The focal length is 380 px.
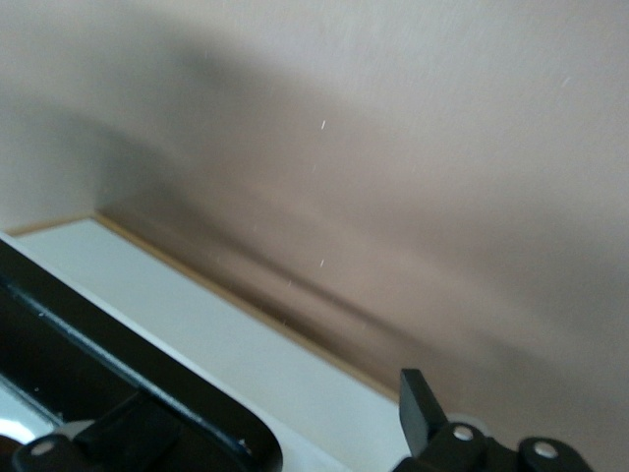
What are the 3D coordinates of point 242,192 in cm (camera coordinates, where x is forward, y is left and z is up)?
(26.6, 5.2, 3.2)

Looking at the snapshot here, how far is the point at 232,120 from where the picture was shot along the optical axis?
253 millimetres

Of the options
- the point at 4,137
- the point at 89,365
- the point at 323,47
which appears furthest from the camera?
the point at 4,137

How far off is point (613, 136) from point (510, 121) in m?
0.047

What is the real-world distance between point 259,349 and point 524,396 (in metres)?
0.169

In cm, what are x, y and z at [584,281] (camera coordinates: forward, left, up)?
(20.4, -14.5, -2.4)

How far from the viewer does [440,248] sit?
0.745ft

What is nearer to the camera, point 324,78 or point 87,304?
point 87,304

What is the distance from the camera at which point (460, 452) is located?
0.096m

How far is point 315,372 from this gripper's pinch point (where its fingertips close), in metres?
0.091

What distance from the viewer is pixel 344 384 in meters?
0.249

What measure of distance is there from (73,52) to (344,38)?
21.5cm

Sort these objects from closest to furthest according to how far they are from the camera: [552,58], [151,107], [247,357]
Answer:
1. [552,58]
2. [247,357]
3. [151,107]

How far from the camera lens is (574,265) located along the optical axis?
0.668 feet

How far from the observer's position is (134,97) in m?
0.277

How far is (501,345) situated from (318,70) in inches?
7.82

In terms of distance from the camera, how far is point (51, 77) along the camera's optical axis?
0.301 metres

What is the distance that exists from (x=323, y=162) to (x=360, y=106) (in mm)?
40

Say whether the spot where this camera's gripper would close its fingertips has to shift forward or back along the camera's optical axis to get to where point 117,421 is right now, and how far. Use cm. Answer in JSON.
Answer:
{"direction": "back", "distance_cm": 5.1}

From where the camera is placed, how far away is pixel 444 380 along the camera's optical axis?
0.250 meters

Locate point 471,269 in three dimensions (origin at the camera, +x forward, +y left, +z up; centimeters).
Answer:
(22.4, -9.1, -1.9)

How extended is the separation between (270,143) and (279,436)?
0.559ft

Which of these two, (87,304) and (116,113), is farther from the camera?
(116,113)

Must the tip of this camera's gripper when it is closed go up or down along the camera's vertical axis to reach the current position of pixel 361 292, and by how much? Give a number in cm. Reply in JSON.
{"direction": "up", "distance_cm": 2.3}

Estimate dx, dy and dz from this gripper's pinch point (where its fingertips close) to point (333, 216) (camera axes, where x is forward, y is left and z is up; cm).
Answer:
(8.2, -2.2, 7.3)

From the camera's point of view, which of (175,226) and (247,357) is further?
(175,226)

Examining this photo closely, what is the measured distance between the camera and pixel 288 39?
0.225 m
